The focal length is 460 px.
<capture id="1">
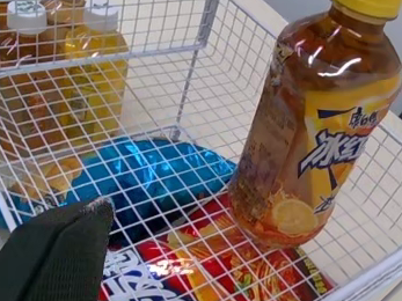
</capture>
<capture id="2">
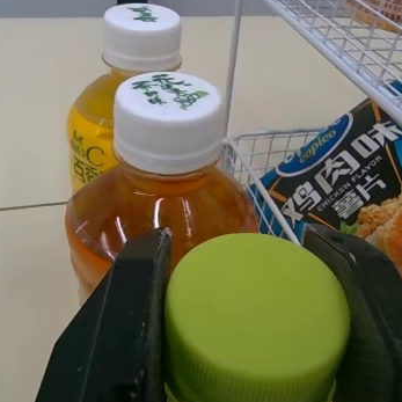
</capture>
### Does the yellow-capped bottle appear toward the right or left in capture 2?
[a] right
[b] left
b

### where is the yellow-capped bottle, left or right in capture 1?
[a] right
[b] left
a

